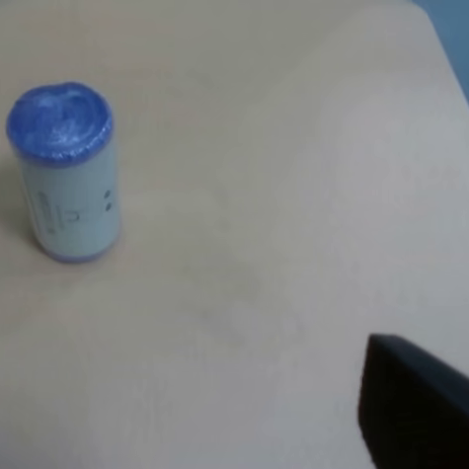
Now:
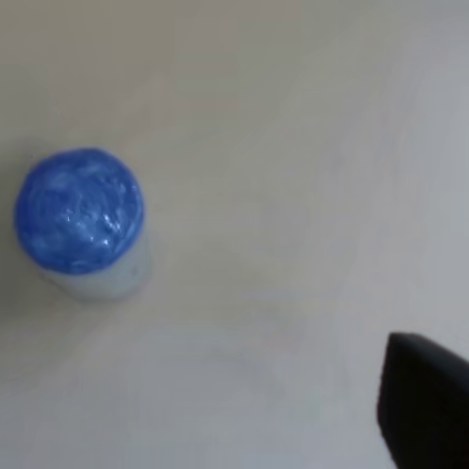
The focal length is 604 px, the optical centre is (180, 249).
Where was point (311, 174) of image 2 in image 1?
[258, 167]
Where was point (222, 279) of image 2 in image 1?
[187, 243]
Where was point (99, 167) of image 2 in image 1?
[78, 93]
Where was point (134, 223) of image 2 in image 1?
[107, 130]
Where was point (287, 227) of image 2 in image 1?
[241, 204]
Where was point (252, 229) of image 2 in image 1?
[210, 206]
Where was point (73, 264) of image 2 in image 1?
[52, 155]
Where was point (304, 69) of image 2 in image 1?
[245, 99]
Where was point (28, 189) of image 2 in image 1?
[19, 107]
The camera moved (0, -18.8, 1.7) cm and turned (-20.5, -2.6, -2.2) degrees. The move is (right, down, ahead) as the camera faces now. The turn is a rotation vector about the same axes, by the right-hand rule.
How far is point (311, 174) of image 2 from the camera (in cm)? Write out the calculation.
In image 1: (258, 167)
Lens distortion: small
Corrected for the turn = (258, 167) rotated by (20.5, 2.6, 2.2) degrees = (306, -73)
Parallax in y = -73 - 174 = -247 px
Pixels from centre = -73 - 249 = -322 px
Depth = (focal length · move down - pixels from centre · move ahead) / parallax = (604 · (-18.8) - (-322) · 1.7) / (-247) = (-11355.2 - (-547.4)) / (-247) = -10807.8 / (-247) = 43.8 cm
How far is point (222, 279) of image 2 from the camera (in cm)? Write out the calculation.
In image 1: (187, 243)
Lens distortion: small
Corrected for the turn = (187, 243) rotated by (20.5, 2.6, 2.2) degrees = (221, 17)
Parallax in y = 17 - 279 = -262 px
Pixels from centre = 17 - 249 = -232 px
Depth = (focal length · move down - pixels from centre · move ahead) / parallax = (604 · (-18.8) - (-232) · 1.7) / (-262) = (-11355.2 - (-394.4)) / (-262) = -10960.8 / (-262) = 41.8 cm
